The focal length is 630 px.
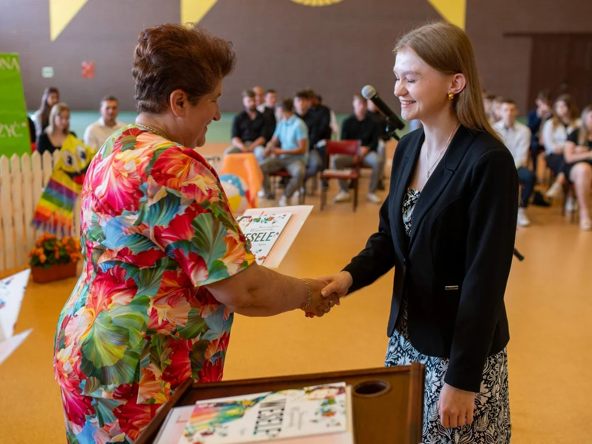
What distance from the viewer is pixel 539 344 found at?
3.90m

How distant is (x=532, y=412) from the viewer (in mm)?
3094

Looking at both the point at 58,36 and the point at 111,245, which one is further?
the point at 58,36

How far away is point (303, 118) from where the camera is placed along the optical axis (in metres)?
10.00

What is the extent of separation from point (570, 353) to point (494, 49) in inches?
469

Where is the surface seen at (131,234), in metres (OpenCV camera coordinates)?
(-0.33, 0.03, 1.25)

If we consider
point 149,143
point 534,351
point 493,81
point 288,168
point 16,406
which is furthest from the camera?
point 493,81

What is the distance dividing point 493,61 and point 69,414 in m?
14.5

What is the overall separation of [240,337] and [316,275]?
138 cm

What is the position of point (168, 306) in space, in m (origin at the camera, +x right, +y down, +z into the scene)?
(-0.26, 0.17, 1.29)

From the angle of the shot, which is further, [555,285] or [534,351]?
[555,285]

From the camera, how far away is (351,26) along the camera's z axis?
1475cm

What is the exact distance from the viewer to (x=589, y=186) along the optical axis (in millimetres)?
7625

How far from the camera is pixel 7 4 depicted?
51.0 feet

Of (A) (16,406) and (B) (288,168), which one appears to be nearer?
(A) (16,406)

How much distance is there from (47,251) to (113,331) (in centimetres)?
412

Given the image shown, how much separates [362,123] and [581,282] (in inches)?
198

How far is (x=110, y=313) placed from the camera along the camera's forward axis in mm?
1288

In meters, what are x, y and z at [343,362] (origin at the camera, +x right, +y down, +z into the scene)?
(0.27, 0.81, 3.61)

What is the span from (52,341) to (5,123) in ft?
7.51

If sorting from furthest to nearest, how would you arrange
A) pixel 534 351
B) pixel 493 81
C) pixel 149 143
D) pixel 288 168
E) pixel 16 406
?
pixel 493 81 → pixel 288 168 → pixel 534 351 → pixel 16 406 → pixel 149 143

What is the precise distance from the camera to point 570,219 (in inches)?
306

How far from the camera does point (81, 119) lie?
15.4 m
